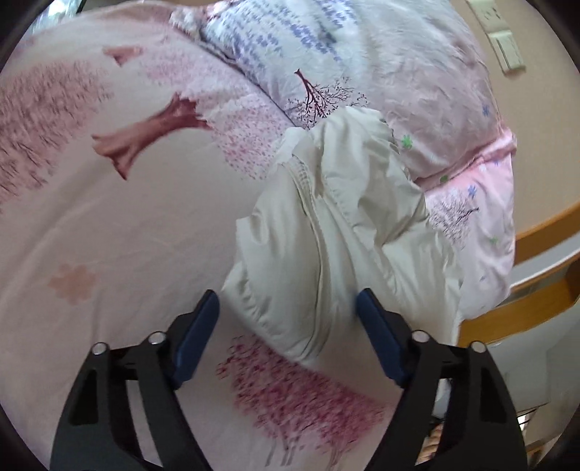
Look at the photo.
### Give the depth of the pink bedsheet located at (108,224) relative to the camera. (Unit: mm)
86

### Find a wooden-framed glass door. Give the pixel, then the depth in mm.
No wooden-framed glass door visible

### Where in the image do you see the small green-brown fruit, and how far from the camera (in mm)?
Not in view

### Measure the pillow located at (428,119) to pixel (289,213), straight line. (Unit: mm)
298

### Let me know whether pixel (260,235) is farther from the camera than 40 mm. Yes or no?
Yes

### What's the depth of pixel (227,414) in this frame, in mm?
95

